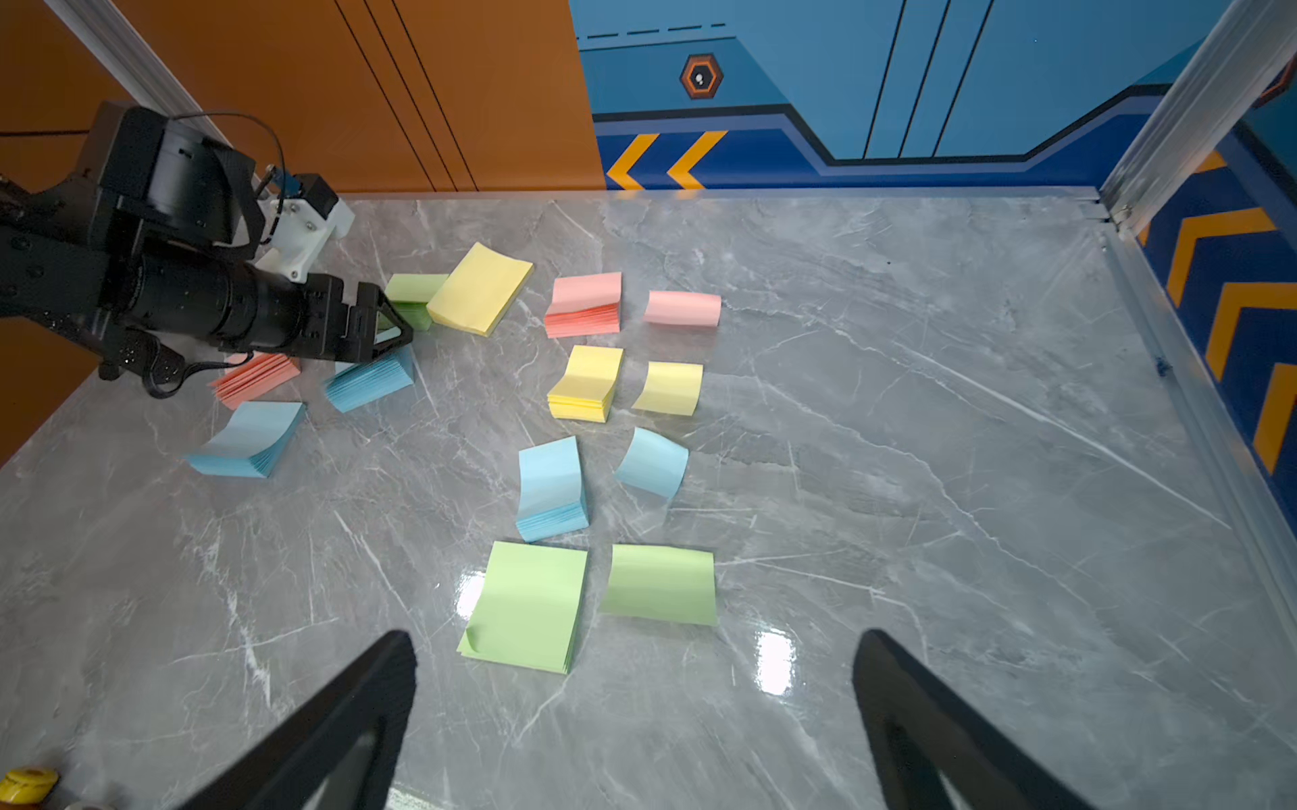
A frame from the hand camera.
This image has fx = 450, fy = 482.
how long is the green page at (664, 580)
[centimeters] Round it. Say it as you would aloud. Eight centimetres.
